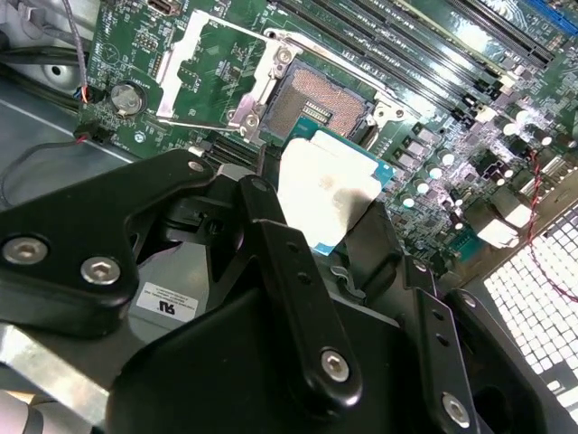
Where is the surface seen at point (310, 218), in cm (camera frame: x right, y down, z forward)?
(1.0, 0.2, 15.5)

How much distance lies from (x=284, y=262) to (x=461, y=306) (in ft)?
0.214

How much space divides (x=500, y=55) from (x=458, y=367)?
20.0 cm

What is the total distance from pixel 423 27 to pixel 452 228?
0.493ft

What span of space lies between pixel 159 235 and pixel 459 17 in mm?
201

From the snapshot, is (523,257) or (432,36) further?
(523,257)

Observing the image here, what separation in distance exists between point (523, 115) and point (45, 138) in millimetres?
307

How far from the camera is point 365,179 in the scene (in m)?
0.146

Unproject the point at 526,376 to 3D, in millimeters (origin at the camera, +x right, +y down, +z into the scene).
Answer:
(60, 41, 89)

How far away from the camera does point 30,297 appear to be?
5.5cm

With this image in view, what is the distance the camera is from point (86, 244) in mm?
66

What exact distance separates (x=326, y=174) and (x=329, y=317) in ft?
0.268

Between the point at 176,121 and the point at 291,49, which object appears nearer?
the point at 291,49

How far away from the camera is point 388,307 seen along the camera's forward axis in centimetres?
10.9

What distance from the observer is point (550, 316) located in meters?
0.205

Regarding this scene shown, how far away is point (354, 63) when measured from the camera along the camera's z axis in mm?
216

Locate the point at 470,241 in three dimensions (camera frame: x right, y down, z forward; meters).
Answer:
(0.143, 0.021, 0.278)

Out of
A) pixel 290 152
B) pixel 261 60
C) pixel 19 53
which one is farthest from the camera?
pixel 19 53

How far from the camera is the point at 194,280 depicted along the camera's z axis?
0.682ft

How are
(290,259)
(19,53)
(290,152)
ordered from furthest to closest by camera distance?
1. (19,53)
2. (290,152)
3. (290,259)

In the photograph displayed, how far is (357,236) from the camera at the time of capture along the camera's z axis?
0.153 m

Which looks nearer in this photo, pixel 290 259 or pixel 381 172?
pixel 290 259

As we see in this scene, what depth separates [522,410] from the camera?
0.084 meters
